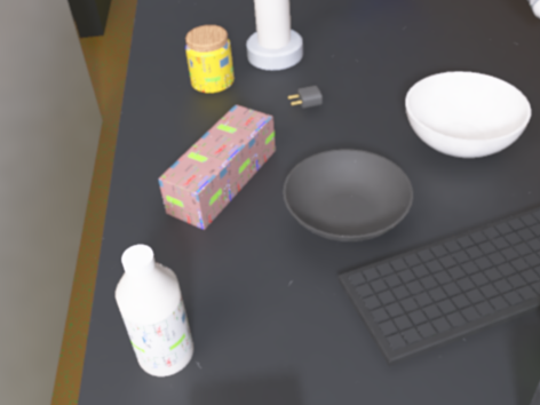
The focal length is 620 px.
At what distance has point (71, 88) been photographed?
187.5 cm

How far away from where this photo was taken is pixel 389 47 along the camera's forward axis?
1.185 meters

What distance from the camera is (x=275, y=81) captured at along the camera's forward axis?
1.124m

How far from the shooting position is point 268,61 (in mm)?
1136

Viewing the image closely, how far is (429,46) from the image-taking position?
3.868 ft

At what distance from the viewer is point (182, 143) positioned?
1011 mm

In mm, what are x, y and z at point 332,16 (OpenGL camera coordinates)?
(130, 389, -1286)

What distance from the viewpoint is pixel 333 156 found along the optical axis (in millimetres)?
909

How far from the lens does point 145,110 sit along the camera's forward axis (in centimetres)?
108.5

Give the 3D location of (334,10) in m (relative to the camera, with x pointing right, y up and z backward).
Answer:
(0.137, 0.407, -1.303)

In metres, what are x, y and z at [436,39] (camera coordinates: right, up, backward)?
(0.320, 0.315, -1.195)

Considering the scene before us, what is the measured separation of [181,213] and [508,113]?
524 mm

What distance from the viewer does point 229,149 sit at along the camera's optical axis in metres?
0.886
